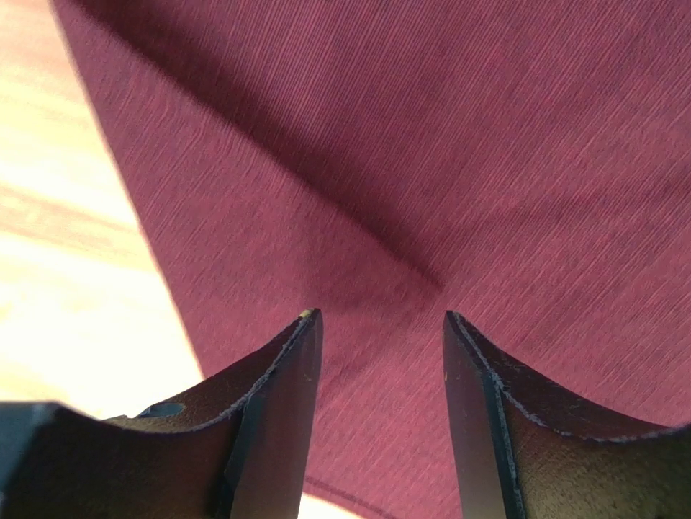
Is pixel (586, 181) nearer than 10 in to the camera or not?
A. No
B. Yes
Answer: B. Yes
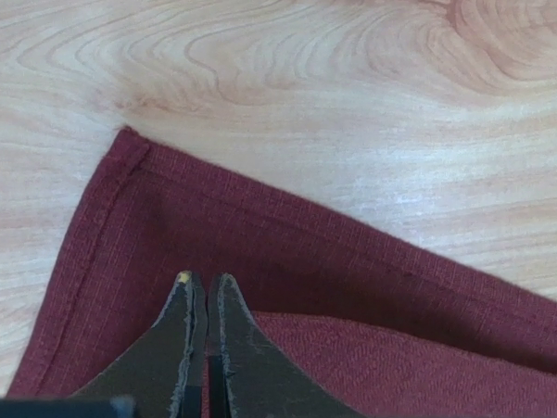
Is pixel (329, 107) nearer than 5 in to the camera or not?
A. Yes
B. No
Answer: B. No
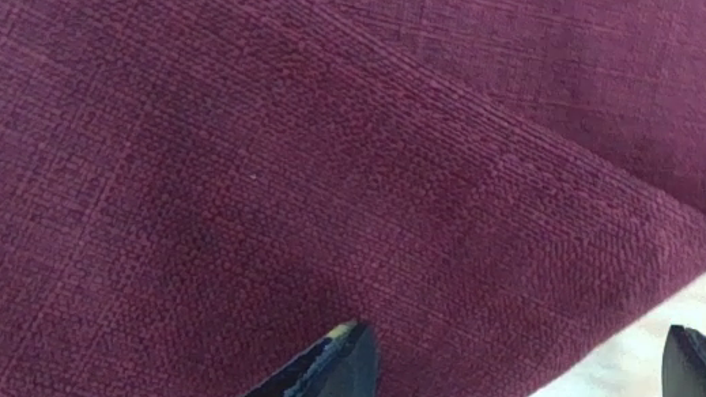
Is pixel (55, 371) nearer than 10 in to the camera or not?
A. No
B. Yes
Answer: B. Yes
